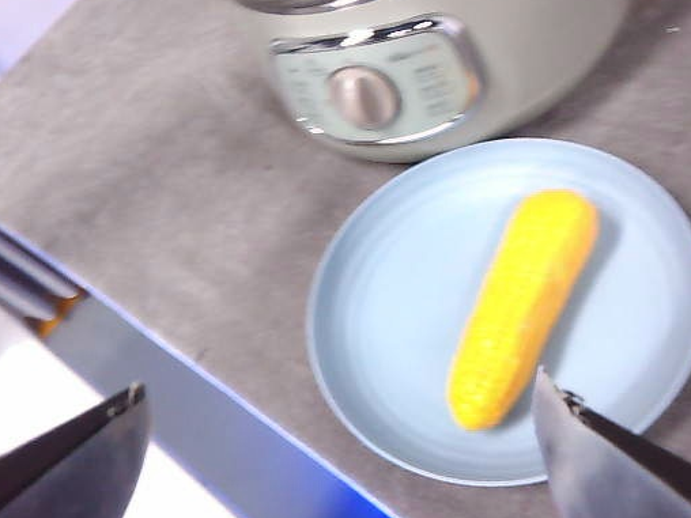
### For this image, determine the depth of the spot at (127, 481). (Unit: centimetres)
11.3 cm

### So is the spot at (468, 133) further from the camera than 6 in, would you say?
Yes

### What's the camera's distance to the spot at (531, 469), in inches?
10.6 in

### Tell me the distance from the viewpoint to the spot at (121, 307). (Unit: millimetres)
449 mm

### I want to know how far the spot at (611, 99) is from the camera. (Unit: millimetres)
380 mm

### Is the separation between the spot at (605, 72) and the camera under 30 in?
Yes

